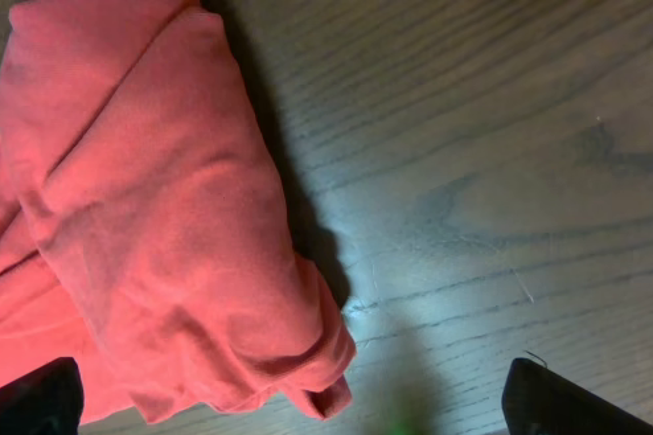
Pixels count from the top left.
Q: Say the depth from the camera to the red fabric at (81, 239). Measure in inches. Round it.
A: 7
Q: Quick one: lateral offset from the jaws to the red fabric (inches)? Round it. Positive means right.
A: -3
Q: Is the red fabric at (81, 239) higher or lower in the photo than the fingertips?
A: higher
